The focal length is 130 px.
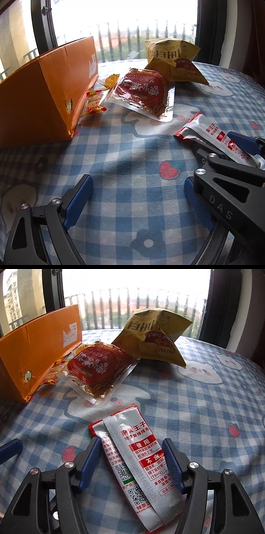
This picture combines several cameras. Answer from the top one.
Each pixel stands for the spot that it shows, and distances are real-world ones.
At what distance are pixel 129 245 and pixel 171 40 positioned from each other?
0.347 m

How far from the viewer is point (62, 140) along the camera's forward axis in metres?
0.152

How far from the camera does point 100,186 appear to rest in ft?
0.368

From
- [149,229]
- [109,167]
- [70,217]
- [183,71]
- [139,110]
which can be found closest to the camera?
[70,217]

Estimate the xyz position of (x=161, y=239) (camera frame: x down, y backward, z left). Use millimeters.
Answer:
(89, -75, -23)

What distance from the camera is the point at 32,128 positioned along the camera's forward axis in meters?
0.123

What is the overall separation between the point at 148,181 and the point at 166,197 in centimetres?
2.3

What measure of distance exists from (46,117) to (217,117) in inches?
9.29

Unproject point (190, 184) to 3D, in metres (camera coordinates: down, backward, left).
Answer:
(0.043, -0.091, -0.048)

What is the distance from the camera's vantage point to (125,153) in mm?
137

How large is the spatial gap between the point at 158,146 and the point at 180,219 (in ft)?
0.268

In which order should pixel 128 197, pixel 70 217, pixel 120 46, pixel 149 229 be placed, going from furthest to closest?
1. pixel 120 46
2. pixel 128 197
3. pixel 149 229
4. pixel 70 217

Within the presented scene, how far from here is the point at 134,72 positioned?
203 mm

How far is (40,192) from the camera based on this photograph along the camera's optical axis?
0.106 metres

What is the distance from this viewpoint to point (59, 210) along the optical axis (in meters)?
0.062

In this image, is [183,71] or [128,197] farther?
[183,71]

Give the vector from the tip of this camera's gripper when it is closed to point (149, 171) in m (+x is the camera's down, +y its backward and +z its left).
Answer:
(-0.006, 0.007, -0.012)

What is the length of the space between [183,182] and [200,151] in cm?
3.6

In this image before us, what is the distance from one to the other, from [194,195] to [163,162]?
5.1 centimetres

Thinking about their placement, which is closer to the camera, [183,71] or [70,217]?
[70,217]

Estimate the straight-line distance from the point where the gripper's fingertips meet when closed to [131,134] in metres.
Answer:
0.050

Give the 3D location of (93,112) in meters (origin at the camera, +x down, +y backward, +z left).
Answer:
(-0.030, -0.174, 0.056)

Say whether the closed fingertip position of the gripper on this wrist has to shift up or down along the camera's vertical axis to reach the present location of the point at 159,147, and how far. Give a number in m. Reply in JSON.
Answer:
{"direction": "up", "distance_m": 0.027}

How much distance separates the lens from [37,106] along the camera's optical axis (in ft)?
0.333

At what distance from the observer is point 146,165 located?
0.125 m

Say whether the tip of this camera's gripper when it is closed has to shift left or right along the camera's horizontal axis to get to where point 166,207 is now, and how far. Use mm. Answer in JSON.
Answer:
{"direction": "right", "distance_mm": 24}

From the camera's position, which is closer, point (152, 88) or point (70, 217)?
point (70, 217)
